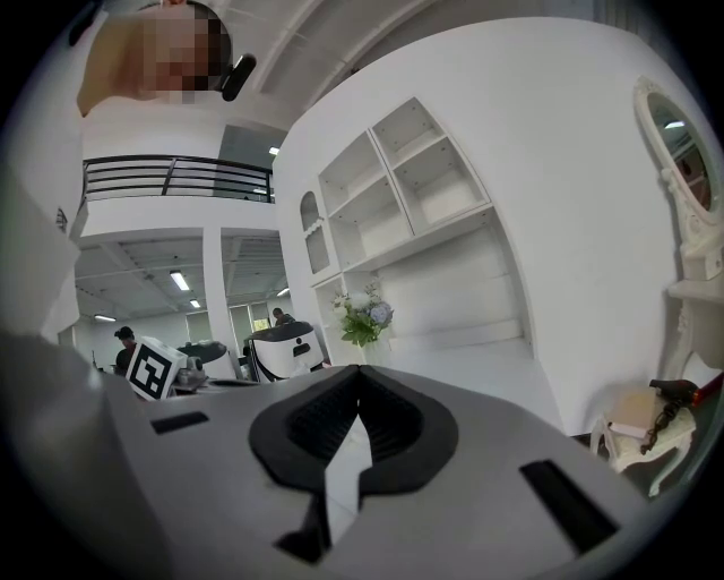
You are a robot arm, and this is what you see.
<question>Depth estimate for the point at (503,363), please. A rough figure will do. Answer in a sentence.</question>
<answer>From the lens, the point at (503,363) is about 468 millimetres away.</answer>
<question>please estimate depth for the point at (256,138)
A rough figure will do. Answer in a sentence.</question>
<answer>The picture puts the point at (256,138) at a depth of 2925 millimetres.</answer>
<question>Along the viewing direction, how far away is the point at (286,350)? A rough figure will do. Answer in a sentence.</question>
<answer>The distance between the camera and the point at (286,350) comes out to 1196 millimetres.</answer>
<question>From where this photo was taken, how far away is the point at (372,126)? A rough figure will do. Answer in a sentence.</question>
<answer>The distance between the camera and the point at (372,126) comes out to 660 millimetres.</answer>
